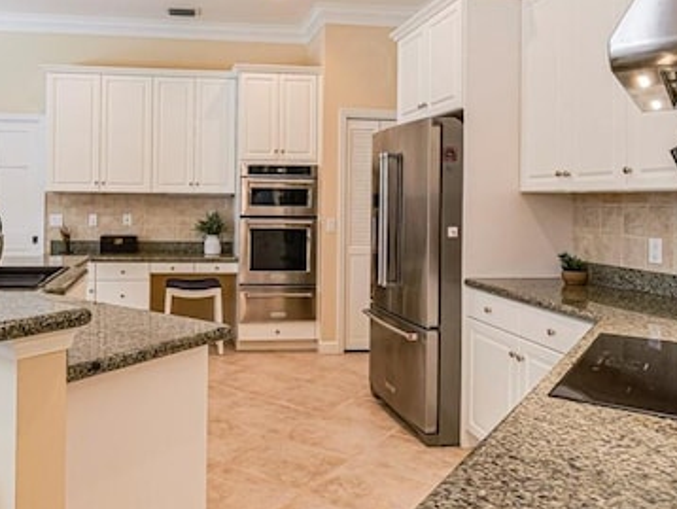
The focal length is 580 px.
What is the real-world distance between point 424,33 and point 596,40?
106 centimetres

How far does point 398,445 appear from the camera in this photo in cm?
322

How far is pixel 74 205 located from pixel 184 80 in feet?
5.02

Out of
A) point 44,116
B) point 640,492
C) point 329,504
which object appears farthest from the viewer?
point 44,116

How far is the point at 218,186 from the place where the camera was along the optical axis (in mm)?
5154

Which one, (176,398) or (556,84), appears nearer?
(176,398)

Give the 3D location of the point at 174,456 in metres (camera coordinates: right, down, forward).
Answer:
(-0.48, 0.58, 1.66)

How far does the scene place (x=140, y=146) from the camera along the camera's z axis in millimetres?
4921

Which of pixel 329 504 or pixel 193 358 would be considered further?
pixel 329 504

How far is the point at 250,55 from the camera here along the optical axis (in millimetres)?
5446

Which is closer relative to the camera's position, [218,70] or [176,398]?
[176,398]

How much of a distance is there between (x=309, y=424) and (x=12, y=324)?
2.56 m

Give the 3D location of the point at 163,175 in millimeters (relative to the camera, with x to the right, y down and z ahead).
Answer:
(-1577, -714, 5022)

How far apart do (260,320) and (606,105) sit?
10.4 feet

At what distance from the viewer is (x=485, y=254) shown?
10.6 feet

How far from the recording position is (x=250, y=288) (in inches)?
193

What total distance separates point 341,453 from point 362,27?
140 inches

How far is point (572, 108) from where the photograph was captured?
285 centimetres

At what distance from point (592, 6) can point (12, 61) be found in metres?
4.64

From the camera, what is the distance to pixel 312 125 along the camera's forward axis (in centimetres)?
499

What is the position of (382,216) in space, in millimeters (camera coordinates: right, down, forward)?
(234, -226, 3459)

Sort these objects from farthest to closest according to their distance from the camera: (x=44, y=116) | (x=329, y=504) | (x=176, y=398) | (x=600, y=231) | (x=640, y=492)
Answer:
(x=44, y=116) > (x=600, y=231) > (x=329, y=504) > (x=176, y=398) > (x=640, y=492)

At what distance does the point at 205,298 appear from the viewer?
15.6ft
